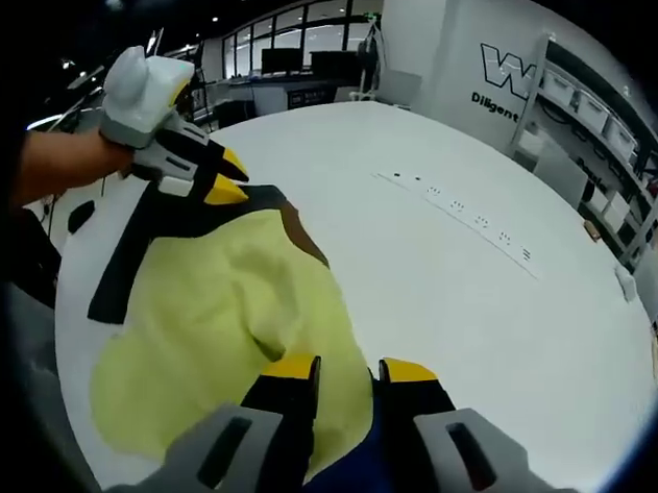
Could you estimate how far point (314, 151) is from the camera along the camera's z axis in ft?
1.192

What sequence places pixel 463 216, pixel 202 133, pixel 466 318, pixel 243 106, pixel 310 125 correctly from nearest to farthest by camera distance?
1. pixel 466 318
2. pixel 202 133
3. pixel 463 216
4. pixel 310 125
5. pixel 243 106

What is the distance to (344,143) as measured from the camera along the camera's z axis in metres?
0.399

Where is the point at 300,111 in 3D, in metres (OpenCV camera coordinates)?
(-0.094, -0.434, 0.604)

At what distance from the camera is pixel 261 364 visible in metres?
0.126

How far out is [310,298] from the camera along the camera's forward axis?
14.2cm

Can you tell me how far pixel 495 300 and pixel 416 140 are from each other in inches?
17.12

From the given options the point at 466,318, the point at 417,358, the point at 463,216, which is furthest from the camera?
the point at 463,216

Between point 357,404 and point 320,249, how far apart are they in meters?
0.139

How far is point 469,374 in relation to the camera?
12.4 cm

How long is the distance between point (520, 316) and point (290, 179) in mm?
331

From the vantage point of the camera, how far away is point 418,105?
1.662 m

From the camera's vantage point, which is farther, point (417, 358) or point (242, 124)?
point (242, 124)

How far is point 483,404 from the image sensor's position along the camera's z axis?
10.4cm

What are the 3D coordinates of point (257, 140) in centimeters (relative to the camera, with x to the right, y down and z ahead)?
(-15.4, -22.7, 41.2)

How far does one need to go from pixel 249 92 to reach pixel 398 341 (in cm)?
253.9

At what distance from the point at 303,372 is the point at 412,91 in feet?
7.276

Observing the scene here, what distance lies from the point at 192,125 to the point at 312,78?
7.506ft

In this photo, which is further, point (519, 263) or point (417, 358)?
point (519, 263)

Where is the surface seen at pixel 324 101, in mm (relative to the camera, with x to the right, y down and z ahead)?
(-61, -1470, 1880)

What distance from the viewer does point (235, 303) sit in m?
0.155

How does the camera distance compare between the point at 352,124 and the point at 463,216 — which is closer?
the point at 463,216

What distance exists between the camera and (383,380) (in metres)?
0.082
